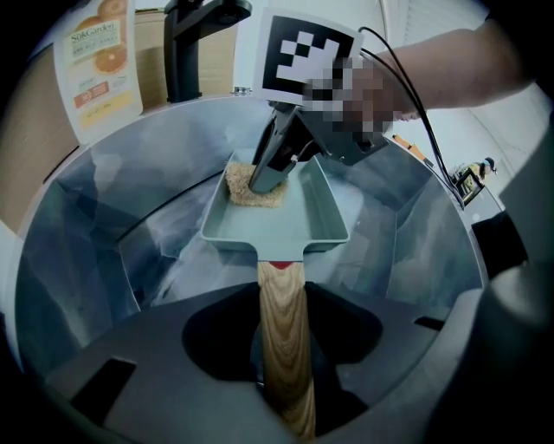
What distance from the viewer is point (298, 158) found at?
0.13 meters

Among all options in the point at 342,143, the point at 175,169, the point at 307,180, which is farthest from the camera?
the point at 307,180

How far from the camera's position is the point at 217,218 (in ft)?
0.52

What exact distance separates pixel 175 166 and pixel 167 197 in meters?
0.05

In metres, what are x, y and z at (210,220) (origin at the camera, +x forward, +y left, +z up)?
(0.140, 0.078, -0.001)

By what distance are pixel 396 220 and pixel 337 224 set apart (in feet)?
0.58

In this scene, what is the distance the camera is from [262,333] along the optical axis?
0.07 metres

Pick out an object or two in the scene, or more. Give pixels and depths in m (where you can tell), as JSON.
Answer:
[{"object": "wooden handle", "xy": [284, 337], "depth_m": 0.069}, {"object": "pale green rectangular pan", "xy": [273, 216], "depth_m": 0.189}, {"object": "steel sink", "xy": [113, 225]}]

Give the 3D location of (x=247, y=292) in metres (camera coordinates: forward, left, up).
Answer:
(0.079, 0.021, -0.048)

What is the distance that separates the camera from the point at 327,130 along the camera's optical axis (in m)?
0.09

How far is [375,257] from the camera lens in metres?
0.16

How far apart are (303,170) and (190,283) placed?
267 mm

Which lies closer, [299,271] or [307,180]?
[299,271]

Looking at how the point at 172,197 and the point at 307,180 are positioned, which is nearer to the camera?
the point at 172,197

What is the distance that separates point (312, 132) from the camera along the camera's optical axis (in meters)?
0.09

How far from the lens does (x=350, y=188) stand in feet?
0.85

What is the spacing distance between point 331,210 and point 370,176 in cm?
15.2

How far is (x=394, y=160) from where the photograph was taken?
0.19 metres
